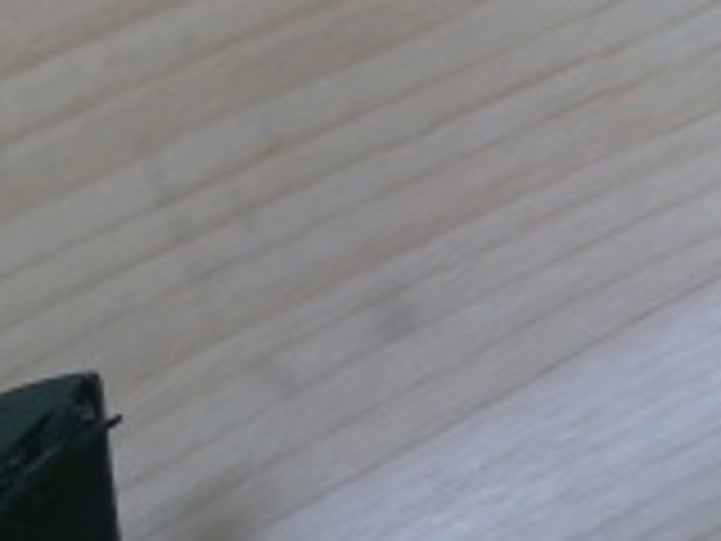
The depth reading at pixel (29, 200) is 13.7 cm.
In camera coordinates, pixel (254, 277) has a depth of 12.8 cm.
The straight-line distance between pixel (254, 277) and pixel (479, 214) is 3.0 cm.
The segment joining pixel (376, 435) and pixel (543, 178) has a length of 4.1 cm.
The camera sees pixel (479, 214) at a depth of 12.7 cm.
